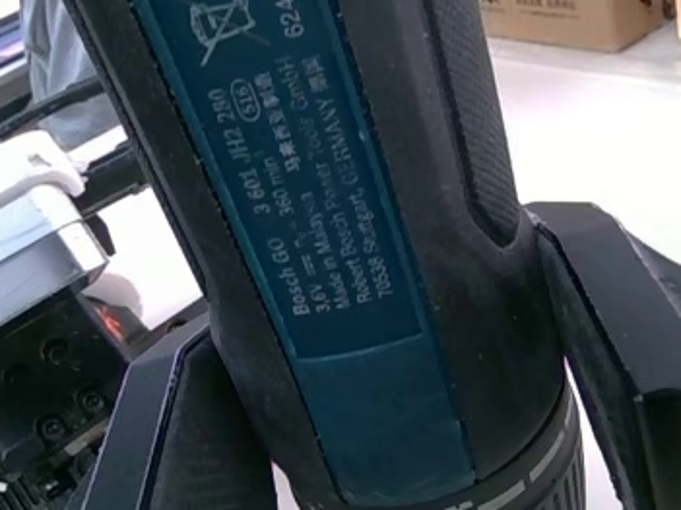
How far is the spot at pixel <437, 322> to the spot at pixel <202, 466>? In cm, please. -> 2.6 cm
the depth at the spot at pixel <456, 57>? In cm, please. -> 6.3 cm
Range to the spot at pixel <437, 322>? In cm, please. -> 6.8 cm
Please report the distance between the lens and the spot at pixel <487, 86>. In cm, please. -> 6.6 cm
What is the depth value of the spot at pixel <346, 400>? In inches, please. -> 2.8 in
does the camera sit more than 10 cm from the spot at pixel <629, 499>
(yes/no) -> no
